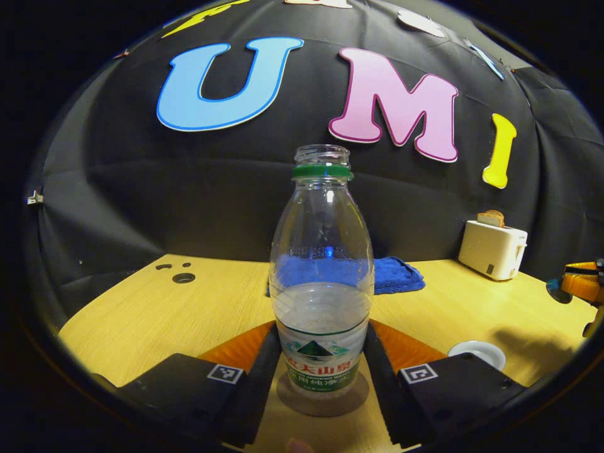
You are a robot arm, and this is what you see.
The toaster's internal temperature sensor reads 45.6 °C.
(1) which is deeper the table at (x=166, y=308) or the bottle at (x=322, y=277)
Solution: table
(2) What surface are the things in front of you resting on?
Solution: They are resting on a light wood-grain table.
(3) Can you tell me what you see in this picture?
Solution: A clear plastic bottle with a green ring stands between two dark gripper fingers, with a blue cloth and a white toaster holding bread behind it, and large colourful letters on a black backdrop.
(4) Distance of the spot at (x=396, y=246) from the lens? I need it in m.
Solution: 0.461
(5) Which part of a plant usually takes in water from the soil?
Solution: The roots
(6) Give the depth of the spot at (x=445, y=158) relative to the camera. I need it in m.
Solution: 0.370
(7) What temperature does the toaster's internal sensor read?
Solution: The toaster's internal sensor reads 45.6 °C.
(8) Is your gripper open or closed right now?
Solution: My gripper is open, with its fingers apart on either side of a bottle.
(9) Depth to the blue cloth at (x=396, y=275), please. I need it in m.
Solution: 0.392
